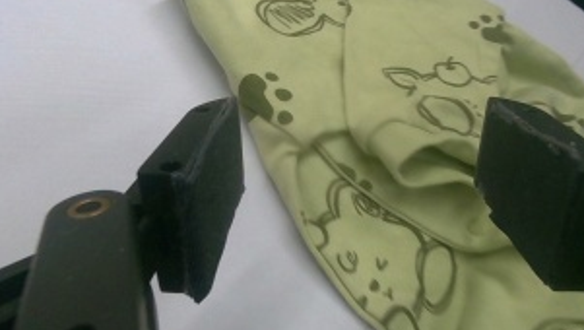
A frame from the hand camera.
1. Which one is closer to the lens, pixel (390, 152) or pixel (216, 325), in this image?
pixel (216, 325)
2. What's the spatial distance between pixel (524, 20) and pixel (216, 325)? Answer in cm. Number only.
34.5
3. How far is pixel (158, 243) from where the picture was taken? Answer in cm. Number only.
8.1
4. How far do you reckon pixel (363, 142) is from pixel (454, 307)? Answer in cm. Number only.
8.0
